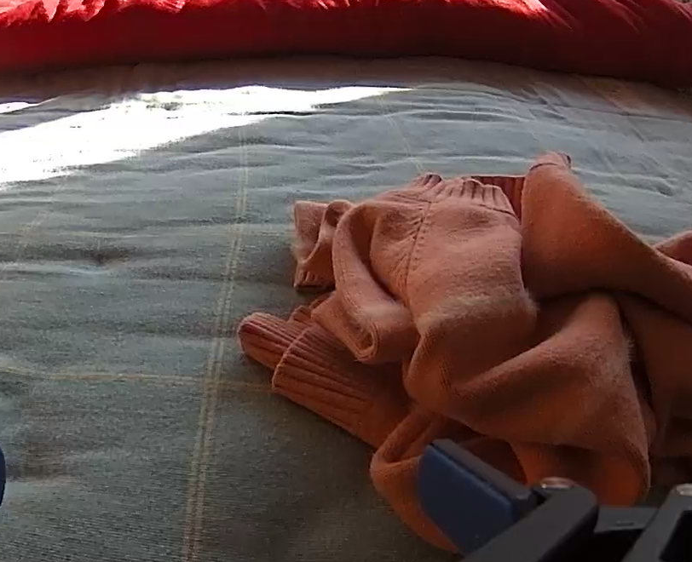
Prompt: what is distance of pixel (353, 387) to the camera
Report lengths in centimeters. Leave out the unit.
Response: 31.3

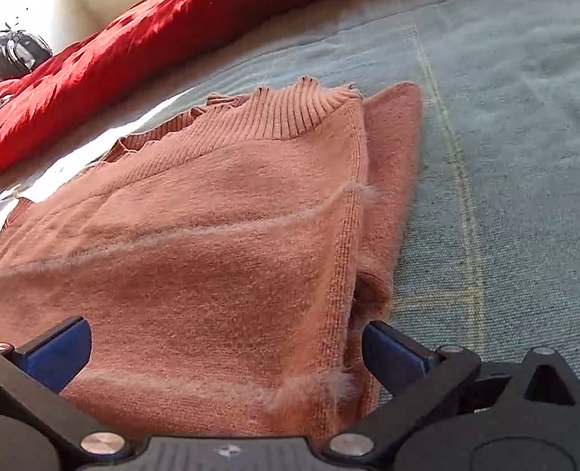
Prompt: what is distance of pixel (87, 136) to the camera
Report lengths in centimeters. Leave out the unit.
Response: 63.1

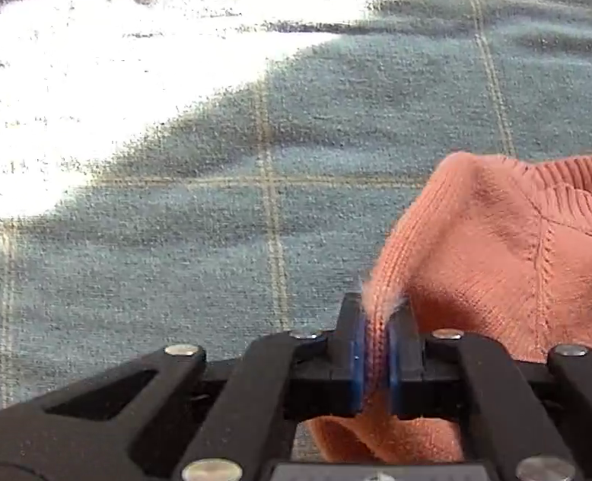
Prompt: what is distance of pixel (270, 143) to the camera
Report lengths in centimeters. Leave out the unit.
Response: 33.5

